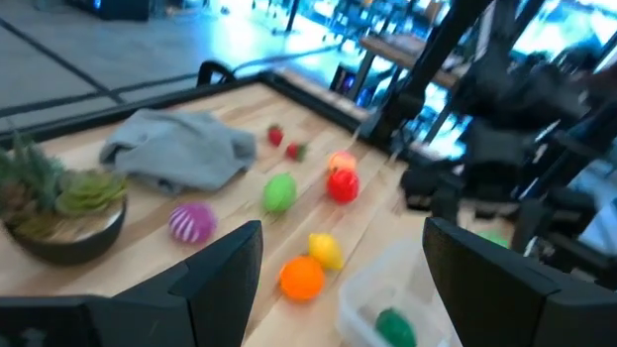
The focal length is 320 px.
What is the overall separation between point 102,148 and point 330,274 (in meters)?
0.36

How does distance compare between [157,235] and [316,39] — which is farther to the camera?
[316,39]

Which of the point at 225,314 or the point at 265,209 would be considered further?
the point at 265,209

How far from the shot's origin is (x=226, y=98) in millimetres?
743

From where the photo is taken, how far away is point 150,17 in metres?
3.44

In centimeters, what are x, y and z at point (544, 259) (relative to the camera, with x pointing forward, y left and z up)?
(71.3, -53.6, -19.5)

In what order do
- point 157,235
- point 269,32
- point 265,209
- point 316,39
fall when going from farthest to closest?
point 316,39
point 269,32
point 265,209
point 157,235

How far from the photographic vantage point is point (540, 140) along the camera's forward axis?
12.91 inches

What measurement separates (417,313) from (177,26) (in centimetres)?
391.4

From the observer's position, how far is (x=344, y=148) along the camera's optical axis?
2.432 feet

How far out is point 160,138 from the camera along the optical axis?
45.3 centimetres

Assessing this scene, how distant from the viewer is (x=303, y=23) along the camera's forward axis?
16.683ft

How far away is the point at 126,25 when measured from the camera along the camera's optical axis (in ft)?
10.11

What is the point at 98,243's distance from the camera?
1.050 feet

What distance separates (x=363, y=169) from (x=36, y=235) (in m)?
0.55

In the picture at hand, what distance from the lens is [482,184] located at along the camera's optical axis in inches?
13.59

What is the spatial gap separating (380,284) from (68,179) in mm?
397

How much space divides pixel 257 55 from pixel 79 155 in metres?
3.42

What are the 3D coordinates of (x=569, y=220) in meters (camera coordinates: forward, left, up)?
(0.314, -0.262, -0.047)

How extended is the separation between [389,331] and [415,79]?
0.52m

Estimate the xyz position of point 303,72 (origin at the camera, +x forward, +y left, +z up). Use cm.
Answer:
(366.7, 5.6, 114.4)

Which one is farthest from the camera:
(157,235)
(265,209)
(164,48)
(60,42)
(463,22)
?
(164,48)

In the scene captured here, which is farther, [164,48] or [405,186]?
[164,48]
